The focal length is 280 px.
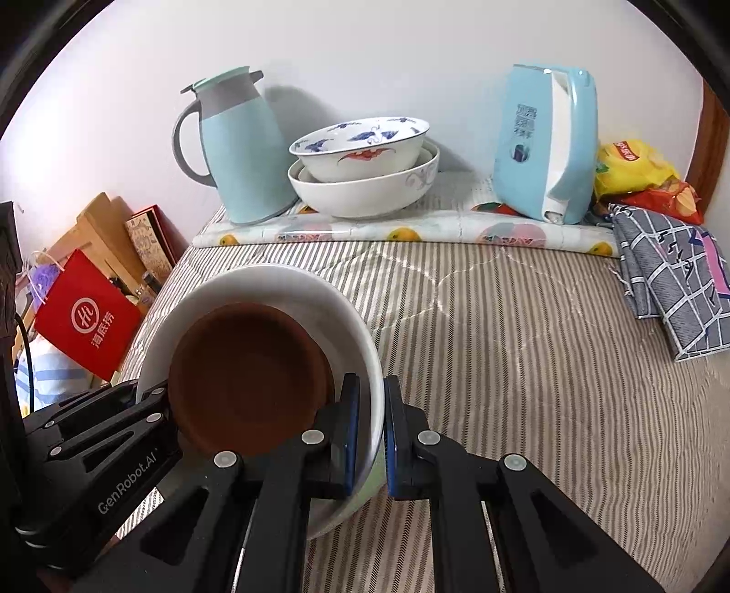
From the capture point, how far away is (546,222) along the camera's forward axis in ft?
0.875

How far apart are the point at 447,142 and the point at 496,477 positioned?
453 millimetres

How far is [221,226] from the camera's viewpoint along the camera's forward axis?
397 millimetres

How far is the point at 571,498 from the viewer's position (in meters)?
0.134

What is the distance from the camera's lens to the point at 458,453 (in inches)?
2.74

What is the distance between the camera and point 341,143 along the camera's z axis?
36.9cm

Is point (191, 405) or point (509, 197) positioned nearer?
point (191, 405)

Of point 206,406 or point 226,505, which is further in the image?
point 206,406

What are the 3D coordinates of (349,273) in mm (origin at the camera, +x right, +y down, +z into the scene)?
(-23, -40, 299)

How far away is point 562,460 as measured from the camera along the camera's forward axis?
0.508 feet

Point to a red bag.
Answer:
(87, 315)

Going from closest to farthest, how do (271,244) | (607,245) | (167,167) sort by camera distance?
(607,245) → (271,244) → (167,167)

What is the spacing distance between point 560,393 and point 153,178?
2.768 feet

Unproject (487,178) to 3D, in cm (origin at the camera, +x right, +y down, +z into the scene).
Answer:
(18.5, -20.9, 38.2)

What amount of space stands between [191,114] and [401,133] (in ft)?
1.337

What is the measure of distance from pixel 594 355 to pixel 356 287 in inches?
9.72

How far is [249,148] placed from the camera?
0.308 meters

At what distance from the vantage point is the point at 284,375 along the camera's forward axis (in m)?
0.116

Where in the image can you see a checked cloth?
[675,274]
